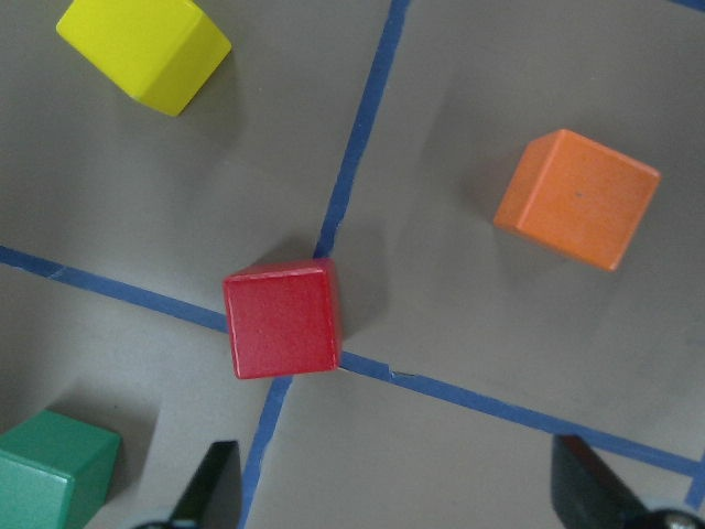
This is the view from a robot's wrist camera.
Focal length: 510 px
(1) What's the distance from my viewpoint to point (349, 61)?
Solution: about 11 inches
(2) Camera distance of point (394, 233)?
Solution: about 11 inches
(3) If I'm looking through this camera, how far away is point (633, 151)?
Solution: about 11 inches
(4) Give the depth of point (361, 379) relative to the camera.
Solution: about 11 inches
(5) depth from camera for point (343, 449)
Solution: about 12 inches
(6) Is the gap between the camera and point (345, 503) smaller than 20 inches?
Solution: yep
